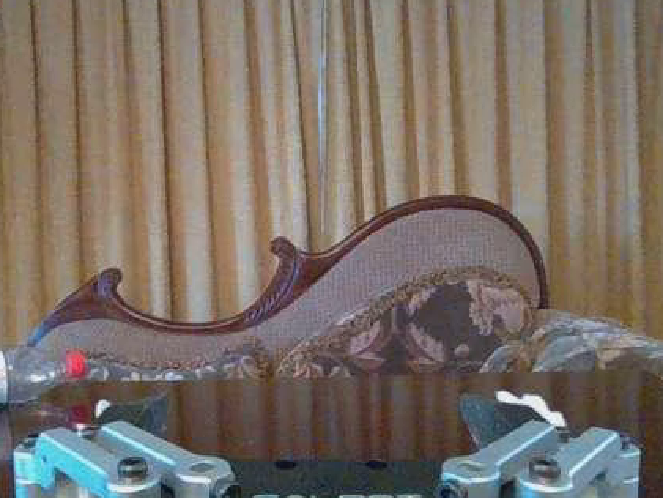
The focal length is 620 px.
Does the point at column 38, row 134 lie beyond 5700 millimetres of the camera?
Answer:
no
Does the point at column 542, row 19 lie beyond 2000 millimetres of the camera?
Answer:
yes
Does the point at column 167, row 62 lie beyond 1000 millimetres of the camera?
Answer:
yes
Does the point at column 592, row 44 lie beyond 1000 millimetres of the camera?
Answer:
yes
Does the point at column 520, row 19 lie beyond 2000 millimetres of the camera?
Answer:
yes
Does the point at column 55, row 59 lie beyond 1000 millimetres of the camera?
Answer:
yes
